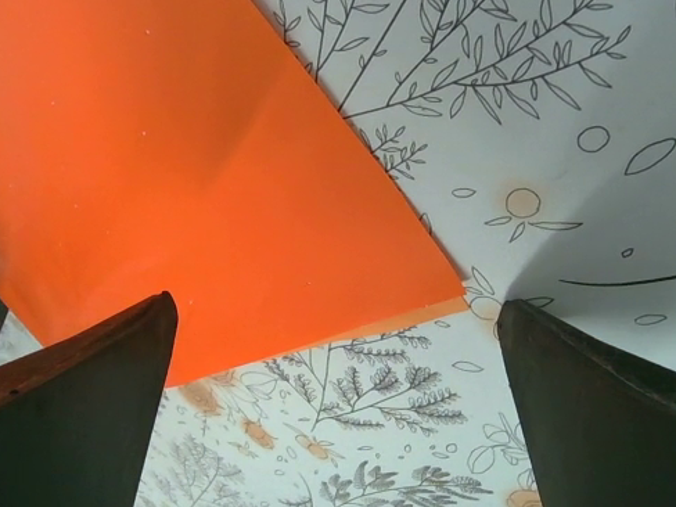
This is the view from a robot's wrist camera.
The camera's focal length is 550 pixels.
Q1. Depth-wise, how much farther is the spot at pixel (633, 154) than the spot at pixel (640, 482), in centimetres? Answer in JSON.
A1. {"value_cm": 2.9}

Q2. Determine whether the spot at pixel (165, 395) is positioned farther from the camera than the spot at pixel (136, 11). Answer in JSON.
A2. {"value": true}

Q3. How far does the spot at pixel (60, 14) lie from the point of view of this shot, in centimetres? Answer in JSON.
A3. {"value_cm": 16.6}

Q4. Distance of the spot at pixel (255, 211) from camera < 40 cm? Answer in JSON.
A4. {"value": true}

